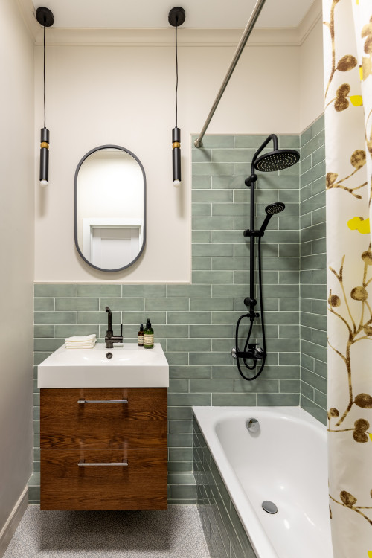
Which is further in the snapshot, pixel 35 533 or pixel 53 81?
pixel 53 81

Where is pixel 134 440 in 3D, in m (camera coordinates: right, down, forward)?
(-0.24, 0.75, 1.56)

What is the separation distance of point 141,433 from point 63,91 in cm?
205

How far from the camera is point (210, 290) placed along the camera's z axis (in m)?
2.12

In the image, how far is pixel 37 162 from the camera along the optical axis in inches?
82.6

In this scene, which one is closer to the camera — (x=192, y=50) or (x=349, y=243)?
(x=349, y=243)

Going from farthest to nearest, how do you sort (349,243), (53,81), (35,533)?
(53,81) > (35,533) > (349,243)

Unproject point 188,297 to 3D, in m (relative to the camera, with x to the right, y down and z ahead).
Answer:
(0.02, 0.12, 2.11)

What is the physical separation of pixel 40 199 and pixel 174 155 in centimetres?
88

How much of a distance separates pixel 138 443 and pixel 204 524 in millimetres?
645

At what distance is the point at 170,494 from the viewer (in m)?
2.02

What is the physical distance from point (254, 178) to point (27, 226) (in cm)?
138

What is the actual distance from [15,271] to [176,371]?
3.62 feet

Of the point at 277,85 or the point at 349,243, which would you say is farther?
the point at 277,85

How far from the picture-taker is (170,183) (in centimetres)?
212

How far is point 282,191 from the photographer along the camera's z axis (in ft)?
6.97

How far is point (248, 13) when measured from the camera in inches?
76.9

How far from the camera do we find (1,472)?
1.63 metres

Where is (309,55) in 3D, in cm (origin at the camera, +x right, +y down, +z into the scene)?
(75, -135, 201)

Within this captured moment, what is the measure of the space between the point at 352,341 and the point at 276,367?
166cm

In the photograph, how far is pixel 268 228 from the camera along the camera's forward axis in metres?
2.13

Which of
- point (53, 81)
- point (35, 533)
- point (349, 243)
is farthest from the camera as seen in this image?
point (53, 81)

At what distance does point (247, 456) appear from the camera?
1.97 m
